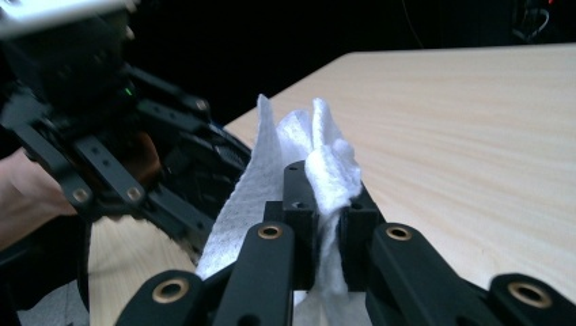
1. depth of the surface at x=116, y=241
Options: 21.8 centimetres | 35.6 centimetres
35.6 centimetres
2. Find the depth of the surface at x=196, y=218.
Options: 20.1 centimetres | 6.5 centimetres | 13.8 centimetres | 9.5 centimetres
13.8 centimetres
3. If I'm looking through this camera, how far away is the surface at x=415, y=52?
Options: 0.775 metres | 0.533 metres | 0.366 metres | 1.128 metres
0.533 metres
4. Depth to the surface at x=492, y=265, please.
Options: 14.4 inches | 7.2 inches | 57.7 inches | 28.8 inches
7.2 inches
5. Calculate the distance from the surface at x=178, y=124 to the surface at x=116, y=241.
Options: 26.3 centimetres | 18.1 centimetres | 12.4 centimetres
26.3 centimetres
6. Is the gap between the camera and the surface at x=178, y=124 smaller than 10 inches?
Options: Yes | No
Yes
